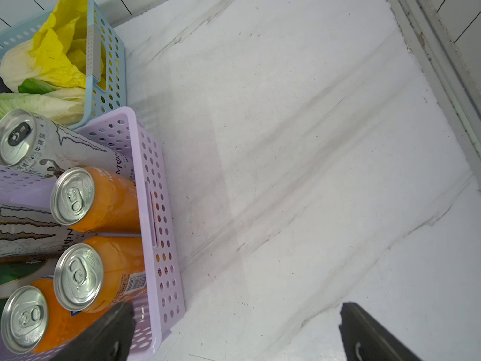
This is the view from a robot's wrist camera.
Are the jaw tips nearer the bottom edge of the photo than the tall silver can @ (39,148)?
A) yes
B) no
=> A)
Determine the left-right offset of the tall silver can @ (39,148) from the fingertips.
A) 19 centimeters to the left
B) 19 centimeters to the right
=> A)
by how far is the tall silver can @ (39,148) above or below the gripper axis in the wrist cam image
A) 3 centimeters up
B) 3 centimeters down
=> A)
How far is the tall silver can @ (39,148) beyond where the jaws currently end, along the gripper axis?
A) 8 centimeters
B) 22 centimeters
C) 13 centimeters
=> C)
